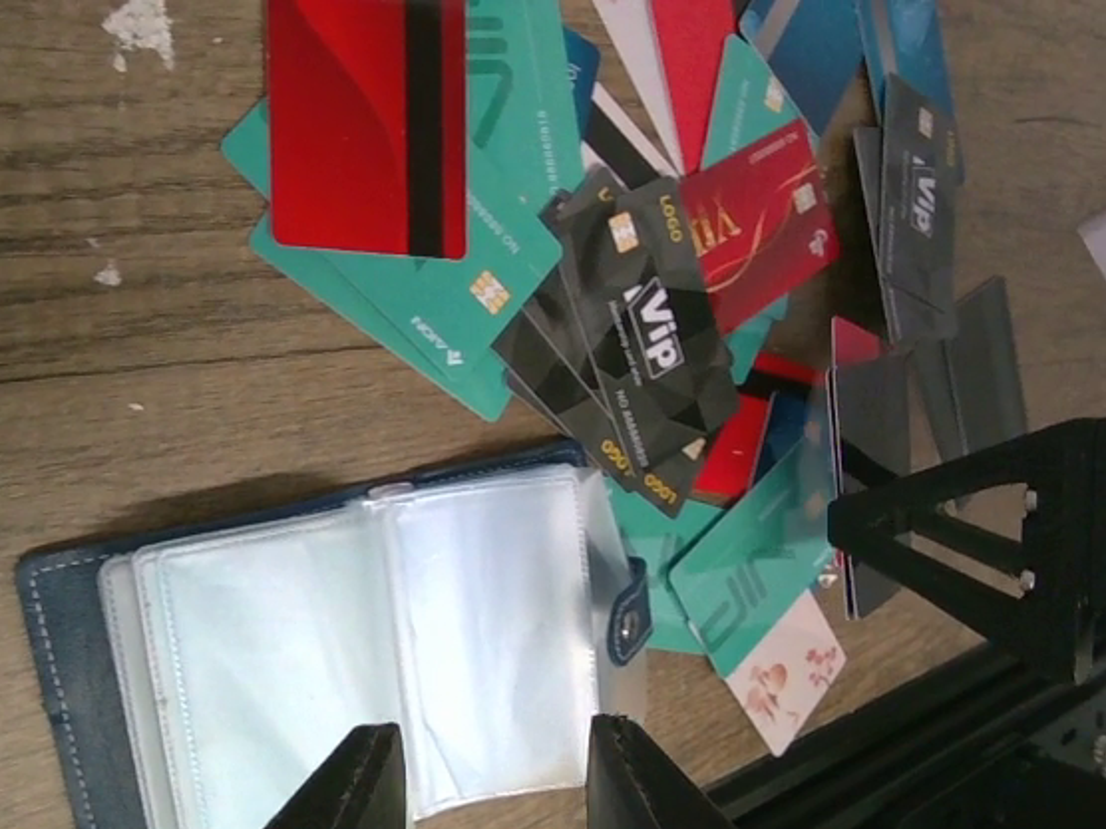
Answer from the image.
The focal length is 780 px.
To end up at the teal credit card at <760, 557>, should the red card at <368, 74> be nudged left or right?

Right.

Relative to the photo, should the red card at <368, 74> be pushed down or up so it arrives at the teal credit card at <760, 557>?

Down.

Please say whether the red card at <368, 74> appears left or right of the black VIP card at <659, 352> in the photo.

Left.

camera-relative depth of the teal credit card at <760, 557> versus the red card at <368, 74>: farther or closer?

Farther.

The red card at <368, 74> remains still. In the picture, must the black VIP card at <659, 352> travel down or up to get to it?

Up.

